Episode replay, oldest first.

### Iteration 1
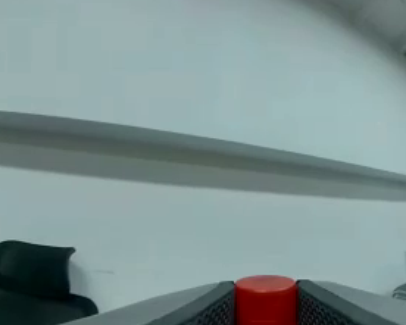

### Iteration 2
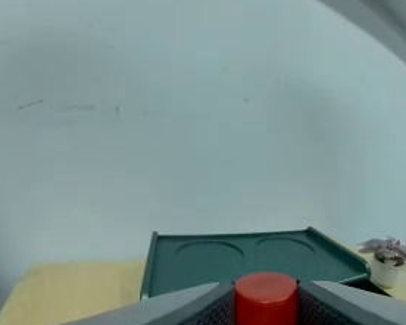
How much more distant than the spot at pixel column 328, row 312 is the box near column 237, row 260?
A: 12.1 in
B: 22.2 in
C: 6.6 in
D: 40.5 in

C

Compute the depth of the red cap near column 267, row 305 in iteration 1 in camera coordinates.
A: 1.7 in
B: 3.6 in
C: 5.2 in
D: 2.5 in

B

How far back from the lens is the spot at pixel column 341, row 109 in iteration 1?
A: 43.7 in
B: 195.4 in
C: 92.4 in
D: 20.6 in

A

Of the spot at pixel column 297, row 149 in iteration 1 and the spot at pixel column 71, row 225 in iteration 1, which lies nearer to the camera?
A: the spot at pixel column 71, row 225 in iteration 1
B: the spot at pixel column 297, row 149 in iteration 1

A

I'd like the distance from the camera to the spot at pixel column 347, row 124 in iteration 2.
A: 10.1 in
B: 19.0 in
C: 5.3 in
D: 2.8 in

B

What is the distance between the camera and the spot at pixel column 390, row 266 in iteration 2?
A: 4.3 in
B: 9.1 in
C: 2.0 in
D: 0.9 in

B

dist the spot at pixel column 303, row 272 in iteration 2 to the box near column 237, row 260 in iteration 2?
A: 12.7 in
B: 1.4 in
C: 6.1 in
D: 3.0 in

D

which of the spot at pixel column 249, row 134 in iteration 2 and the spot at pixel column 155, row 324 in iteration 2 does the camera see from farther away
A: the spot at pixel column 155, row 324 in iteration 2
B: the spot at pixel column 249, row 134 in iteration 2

B

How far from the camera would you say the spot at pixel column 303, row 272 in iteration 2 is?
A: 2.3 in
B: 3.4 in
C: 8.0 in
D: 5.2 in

C

